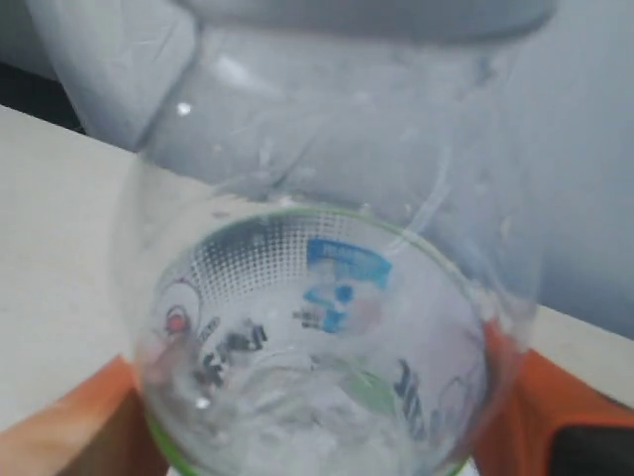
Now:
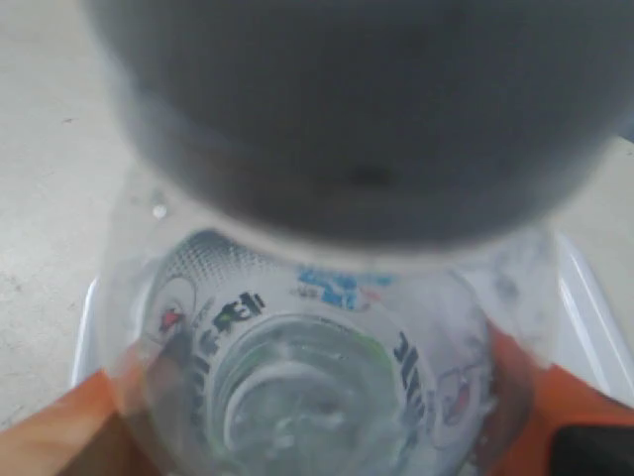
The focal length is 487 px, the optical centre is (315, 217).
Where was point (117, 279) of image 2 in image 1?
hidden
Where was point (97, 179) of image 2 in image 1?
[50, 353]
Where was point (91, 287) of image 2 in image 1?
hidden
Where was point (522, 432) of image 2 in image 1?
on the gripper
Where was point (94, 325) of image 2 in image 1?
hidden
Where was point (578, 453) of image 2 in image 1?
on the gripper
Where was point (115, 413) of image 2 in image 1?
on the gripper
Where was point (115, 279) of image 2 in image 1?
hidden
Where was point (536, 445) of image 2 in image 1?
on the gripper
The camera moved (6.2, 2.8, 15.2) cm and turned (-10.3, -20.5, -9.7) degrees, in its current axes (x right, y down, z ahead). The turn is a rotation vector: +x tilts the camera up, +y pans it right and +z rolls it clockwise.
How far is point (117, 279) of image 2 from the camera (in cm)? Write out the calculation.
Same point in image 1: hidden, so can't triangulate
Depth by eye ≈ 24.9 cm
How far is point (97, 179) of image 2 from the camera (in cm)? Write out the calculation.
Same point in image 1: (50, 353)
Lens distortion: small
Without the rotation = (50, 353) rotated by (10.3, 20.5, 9.7) degrees = (240, 225)
Parallax in x = 240 - 97 = 143 px
Pixels from centre = 240 - 315 = -75 px
Depth = (focal length · move right - pixels from centre · move ahead) / parallax = (487 · 6.2 - (-75) · 15.2) / 143 = (3019.4 - (-1140)) / 143 = 4159.4 / 143 = 29.1 cm
